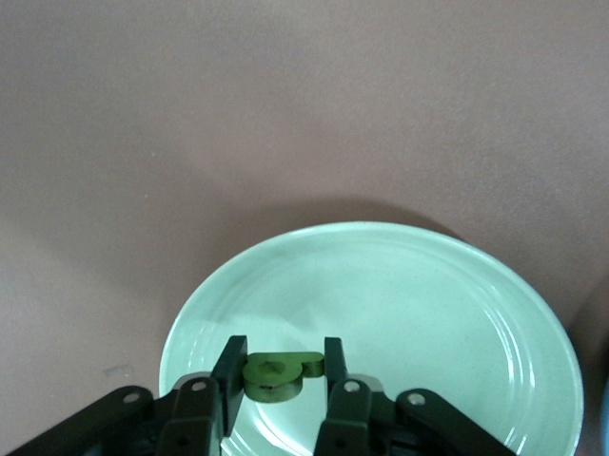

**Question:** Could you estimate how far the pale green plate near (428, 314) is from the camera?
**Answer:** Depth: 176 mm.

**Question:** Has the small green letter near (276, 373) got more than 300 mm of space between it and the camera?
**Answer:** No

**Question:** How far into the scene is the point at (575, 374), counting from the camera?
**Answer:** I'd estimate 152 mm.

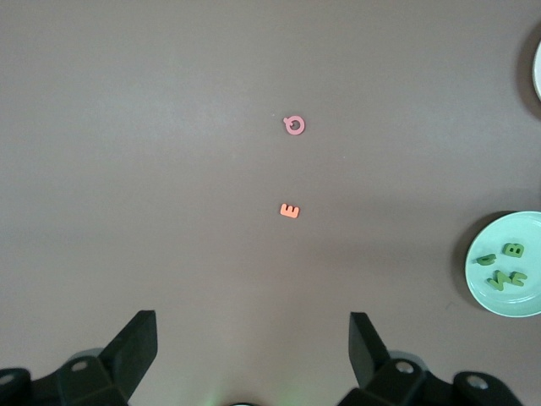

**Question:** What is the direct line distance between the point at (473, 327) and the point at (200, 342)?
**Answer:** Roughly 539 mm in a straight line.

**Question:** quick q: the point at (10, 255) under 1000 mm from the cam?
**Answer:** Yes

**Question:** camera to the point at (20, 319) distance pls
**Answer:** Roughly 671 mm.

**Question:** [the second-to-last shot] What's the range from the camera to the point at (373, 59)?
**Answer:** It's about 153 mm away.

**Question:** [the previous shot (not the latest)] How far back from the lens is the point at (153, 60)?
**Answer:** It's about 163 mm away.

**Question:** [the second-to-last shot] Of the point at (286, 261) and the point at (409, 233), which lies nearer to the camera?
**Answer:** Going with the point at (409, 233).

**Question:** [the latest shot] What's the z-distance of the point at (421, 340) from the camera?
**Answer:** I'd estimate 639 mm.

